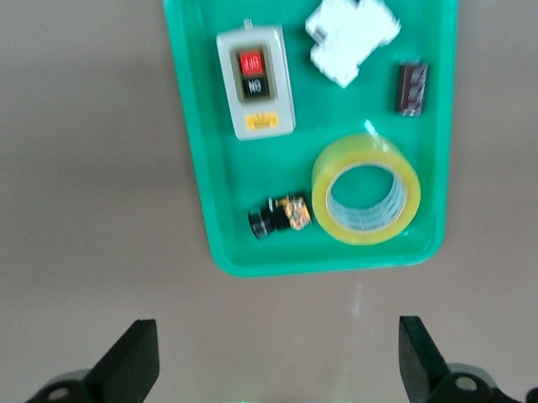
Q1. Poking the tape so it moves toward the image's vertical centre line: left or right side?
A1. right

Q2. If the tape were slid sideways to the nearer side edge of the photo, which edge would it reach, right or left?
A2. right

